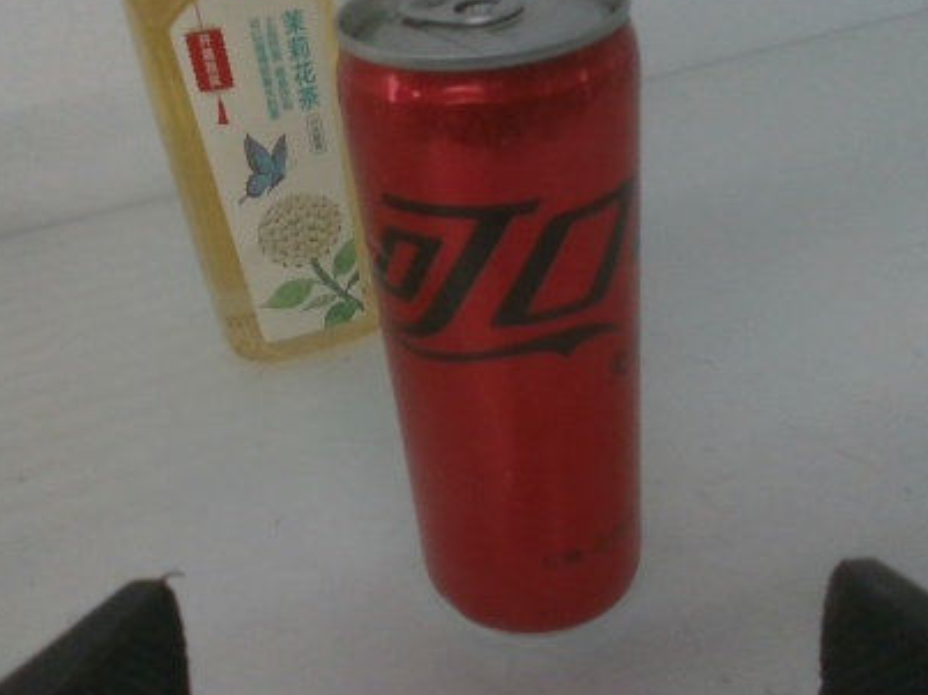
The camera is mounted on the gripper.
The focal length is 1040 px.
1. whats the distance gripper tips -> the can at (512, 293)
88 millimetres.
